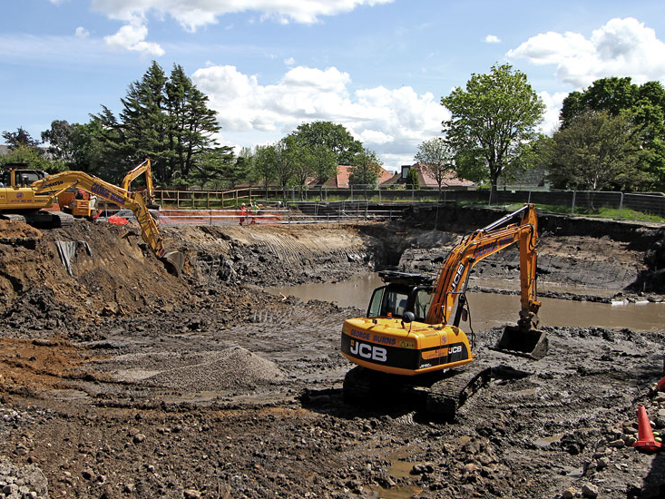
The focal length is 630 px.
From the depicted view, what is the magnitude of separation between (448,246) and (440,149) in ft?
76.2

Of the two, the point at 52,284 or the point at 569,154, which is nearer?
the point at 52,284

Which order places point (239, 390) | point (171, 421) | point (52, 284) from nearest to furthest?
point (171, 421) → point (239, 390) → point (52, 284)

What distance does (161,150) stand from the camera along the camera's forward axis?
45185 millimetres

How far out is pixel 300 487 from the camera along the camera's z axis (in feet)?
25.7

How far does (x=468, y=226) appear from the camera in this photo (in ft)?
129

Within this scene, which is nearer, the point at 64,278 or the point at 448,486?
the point at 448,486

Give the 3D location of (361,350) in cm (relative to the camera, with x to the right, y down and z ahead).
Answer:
(48, 168, 1055)

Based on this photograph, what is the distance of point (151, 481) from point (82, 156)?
173 feet

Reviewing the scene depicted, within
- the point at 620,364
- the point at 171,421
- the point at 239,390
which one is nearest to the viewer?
the point at 171,421

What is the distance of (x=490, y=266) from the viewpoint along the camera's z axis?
105 ft

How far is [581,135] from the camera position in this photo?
38873mm

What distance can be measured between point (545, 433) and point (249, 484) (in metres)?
5.09

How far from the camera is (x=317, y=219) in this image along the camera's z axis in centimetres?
3920

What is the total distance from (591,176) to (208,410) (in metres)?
34.4

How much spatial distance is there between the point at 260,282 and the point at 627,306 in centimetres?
1485

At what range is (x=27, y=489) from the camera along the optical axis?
6920mm

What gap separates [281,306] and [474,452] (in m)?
13.0

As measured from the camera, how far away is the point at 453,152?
1812 inches

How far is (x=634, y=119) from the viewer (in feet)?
159

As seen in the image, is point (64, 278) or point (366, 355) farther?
point (64, 278)

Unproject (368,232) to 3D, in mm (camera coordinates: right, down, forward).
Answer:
(2117, -983, 37697)

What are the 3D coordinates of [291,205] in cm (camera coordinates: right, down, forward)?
(-272, -290, 4187)
